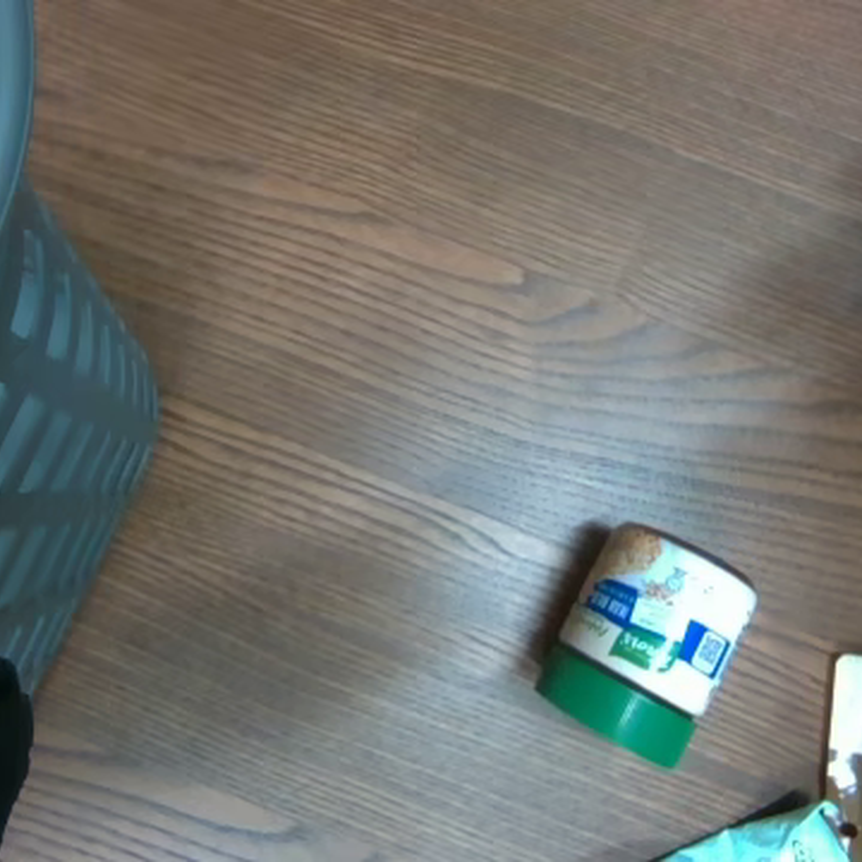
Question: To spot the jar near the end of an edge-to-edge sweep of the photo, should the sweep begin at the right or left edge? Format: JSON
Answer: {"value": "left"}

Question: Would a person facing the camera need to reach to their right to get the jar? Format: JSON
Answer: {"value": "no"}

